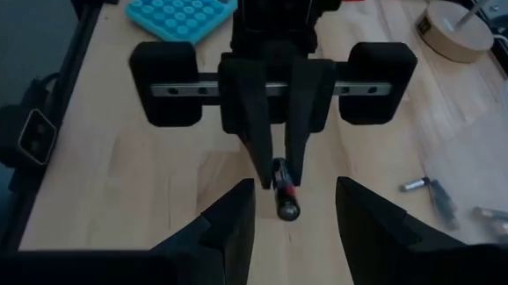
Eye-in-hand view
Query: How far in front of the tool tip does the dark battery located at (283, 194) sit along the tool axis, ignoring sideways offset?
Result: 0.7cm
